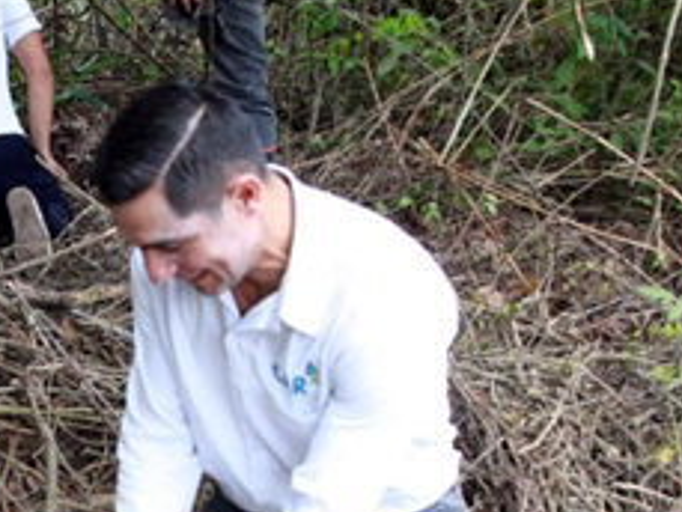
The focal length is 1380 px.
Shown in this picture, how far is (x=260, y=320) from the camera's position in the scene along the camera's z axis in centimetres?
245

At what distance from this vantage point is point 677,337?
3728 millimetres

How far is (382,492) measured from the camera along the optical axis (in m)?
2.53

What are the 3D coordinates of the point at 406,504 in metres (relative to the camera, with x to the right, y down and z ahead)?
(0.11, 0.46, 2.66)

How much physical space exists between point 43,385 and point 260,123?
1.64 m

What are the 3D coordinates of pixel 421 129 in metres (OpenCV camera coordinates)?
(0.26, -0.43, 4.88)

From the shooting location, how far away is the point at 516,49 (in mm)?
4938

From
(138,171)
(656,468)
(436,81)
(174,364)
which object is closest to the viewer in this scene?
(138,171)

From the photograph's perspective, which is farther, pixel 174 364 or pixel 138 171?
pixel 174 364

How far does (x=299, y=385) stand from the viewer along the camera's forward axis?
2.49 metres

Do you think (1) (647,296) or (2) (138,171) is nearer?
(2) (138,171)

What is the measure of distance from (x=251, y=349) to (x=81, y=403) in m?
1.02

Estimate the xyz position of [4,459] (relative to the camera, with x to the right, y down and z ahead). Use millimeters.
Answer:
(-796, 489, 3221)

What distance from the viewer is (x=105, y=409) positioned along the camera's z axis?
10.9 feet

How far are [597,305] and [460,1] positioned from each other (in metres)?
1.39

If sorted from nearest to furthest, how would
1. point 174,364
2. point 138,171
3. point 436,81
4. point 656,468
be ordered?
point 138,171
point 174,364
point 656,468
point 436,81

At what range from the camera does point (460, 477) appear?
10.0 feet

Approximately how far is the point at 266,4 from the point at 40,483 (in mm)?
2612

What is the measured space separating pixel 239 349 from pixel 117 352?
1.16 meters

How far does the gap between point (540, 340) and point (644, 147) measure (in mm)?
671

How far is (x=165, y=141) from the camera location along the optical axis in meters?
2.23

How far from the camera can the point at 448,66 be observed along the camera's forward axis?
4.71 meters

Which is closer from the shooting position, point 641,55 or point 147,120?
point 147,120
